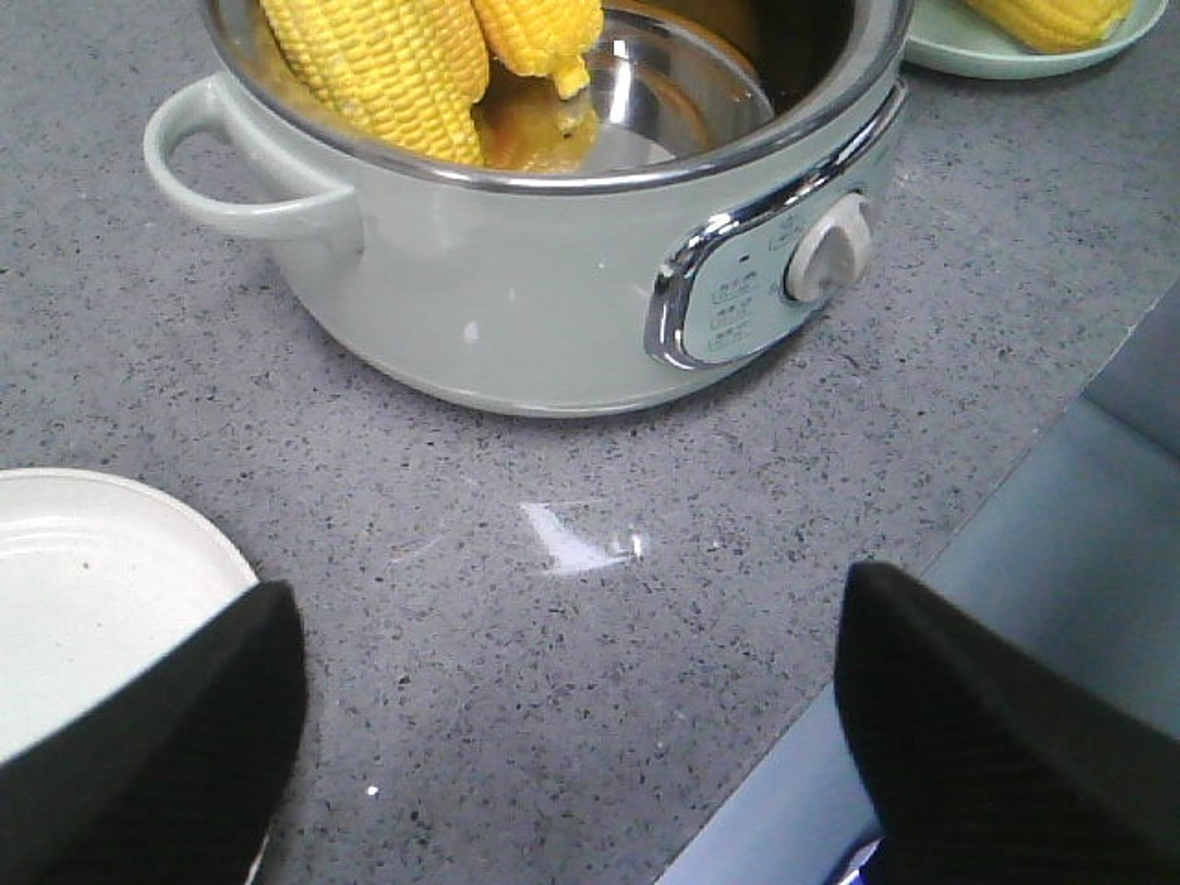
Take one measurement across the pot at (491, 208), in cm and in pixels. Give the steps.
True size ≈ 21.6 cm
Edge pixels: (179, 208), (876, 208)
Size in the image = 876 − 179 = 697 px
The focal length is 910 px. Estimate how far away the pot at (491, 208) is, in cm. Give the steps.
Distance = focal length × true size / size in the image = 910 × 21.6 / 697 = 28.2 cm
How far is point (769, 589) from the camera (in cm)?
33.0
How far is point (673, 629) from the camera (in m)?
0.322
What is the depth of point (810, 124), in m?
0.265
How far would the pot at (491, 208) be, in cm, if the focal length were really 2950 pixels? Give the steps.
Distance = focal length × true size / size in the image = 2950 × 21.6 / 697 = 91.4 cm
